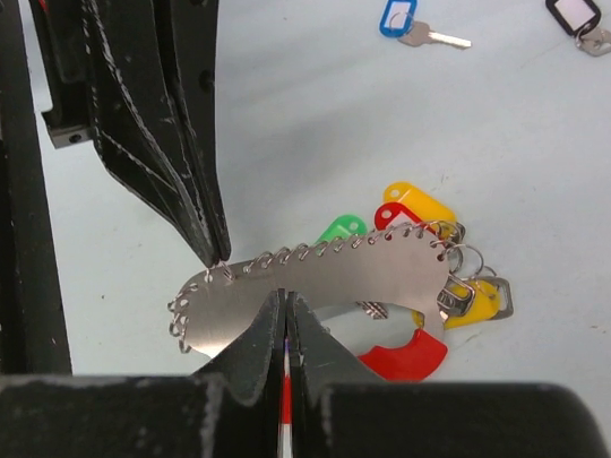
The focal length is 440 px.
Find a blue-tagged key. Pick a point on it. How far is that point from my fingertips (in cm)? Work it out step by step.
Where the fingertips would meet: at (286, 301), depth ≈ 14.9 cm
Blue-tagged key: at (396, 19), depth ≈ 33.5 cm
Ahead = object depth − fingertip depth = 33.5 − 14.9 = 18.6 cm
Right of the fingertips ≈ 8.2 cm
Down from the fingertips ≈ -19.4 cm
Straight-line distance = √(ahead² + right² + down²) = √(18.6² + 8.2² + (-19.4)²) = 28.1 cm
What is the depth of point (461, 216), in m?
0.269
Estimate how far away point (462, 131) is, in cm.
29.4
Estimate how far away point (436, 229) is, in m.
0.257
